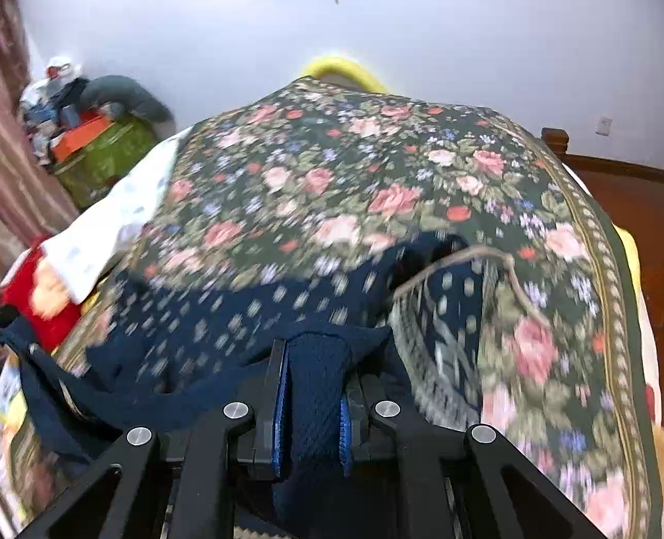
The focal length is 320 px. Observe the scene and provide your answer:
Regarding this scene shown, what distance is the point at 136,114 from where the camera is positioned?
1.24 m

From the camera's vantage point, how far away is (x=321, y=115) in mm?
535

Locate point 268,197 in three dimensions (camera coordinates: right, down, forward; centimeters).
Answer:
(-9.8, -11.3, 48.3)

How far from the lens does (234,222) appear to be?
47.2cm

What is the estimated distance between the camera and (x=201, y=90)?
1252 millimetres

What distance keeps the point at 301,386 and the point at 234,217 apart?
42.3 centimetres

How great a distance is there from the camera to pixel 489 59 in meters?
0.95

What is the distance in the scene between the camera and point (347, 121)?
0.53 m

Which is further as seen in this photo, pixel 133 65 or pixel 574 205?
pixel 133 65

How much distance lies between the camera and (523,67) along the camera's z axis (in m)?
0.93

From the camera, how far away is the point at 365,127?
0.52 meters

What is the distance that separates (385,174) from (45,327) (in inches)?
26.41

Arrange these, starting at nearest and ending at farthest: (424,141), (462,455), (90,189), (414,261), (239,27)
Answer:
(462,455) → (414,261) → (424,141) → (239,27) → (90,189)

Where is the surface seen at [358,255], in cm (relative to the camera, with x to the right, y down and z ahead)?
(2.6, -1.4, 30.6)

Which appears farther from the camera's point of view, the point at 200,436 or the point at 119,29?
the point at 119,29

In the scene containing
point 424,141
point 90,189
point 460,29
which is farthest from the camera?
point 90,189

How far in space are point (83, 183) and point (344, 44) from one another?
138.8cm

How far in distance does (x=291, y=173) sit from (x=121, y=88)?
1279mm

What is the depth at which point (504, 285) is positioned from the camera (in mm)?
270

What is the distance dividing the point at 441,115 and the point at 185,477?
22.63 inches

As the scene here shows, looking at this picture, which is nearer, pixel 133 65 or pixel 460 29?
pixel 460 29

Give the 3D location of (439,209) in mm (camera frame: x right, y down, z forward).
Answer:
(120, -66, 338)

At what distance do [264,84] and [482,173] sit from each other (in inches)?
47.13
